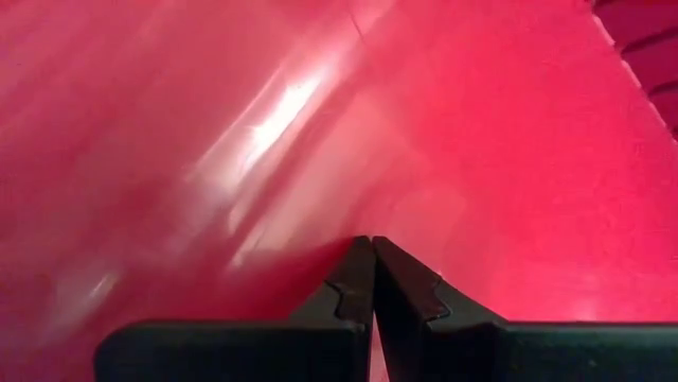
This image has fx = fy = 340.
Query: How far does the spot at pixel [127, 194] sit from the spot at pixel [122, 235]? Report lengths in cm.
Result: About 1.0 cm apart.
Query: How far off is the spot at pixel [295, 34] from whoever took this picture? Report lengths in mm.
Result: 106 mm.
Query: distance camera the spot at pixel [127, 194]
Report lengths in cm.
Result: The depth is 8.9 cm.
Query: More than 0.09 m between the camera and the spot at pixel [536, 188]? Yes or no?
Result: yes
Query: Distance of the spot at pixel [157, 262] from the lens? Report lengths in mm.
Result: About 90 mm.
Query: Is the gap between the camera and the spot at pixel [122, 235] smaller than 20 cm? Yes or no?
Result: yes
